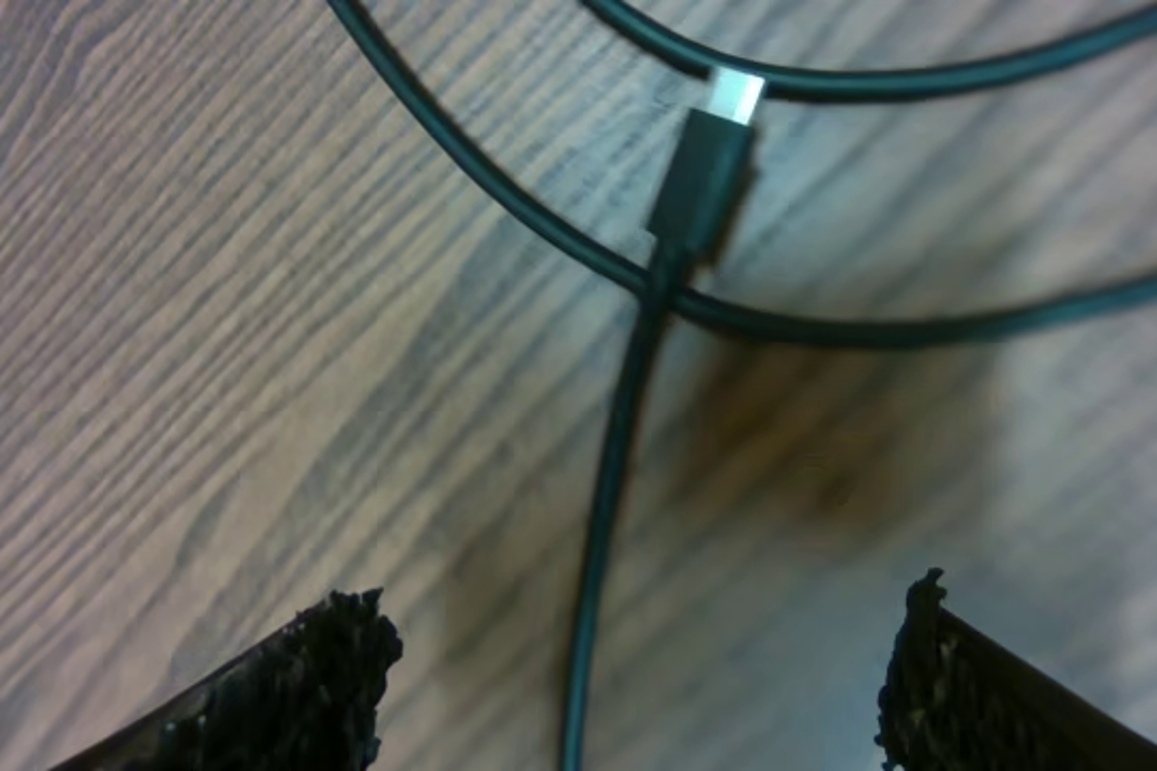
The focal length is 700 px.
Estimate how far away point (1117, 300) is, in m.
0.114
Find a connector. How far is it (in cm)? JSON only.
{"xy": [710, 161], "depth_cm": 10.6}
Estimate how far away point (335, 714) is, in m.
0.080
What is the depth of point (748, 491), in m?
0.126
